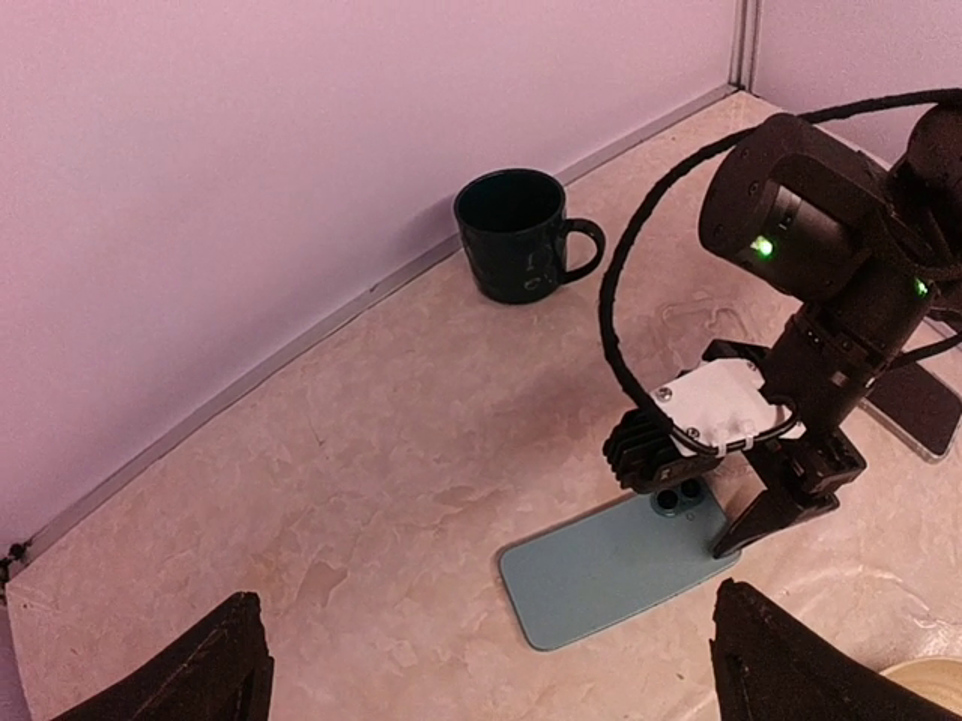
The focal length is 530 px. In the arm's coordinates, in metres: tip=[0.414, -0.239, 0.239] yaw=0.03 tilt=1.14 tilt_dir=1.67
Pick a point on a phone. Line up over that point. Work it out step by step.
Phone: at (910, 401)
Going straight down, the gripper lands at: (552, 688)
Offset right in the image ≈ 0.304 m
Offset up in the image ≈ 0.153 m
Image right, in the arm's axes = (cos(yaw), sin(yaw)) = (cos(0.03), sin(0.03)) = (1.000, 0.030)
Image up, in the arm's axes = (-sin(yaw), cos(yaw)) = (-0.030, 1.000)
Move = offset right · image right + offset up · image up = 0.304 · (1.000, 0.030) + 0.153 · (-0.030, 1.000) = (0.299, 0.162) m
Goal = tip + move = (0.414, -0.239) + (0.299, 0.162) = (0.713, -0.077) m
Distance to move = √(0.299² + 0.162²) = 0.340 m
Lined up already (within 0.02 m)? 0.340 ≥ 0.02, so no
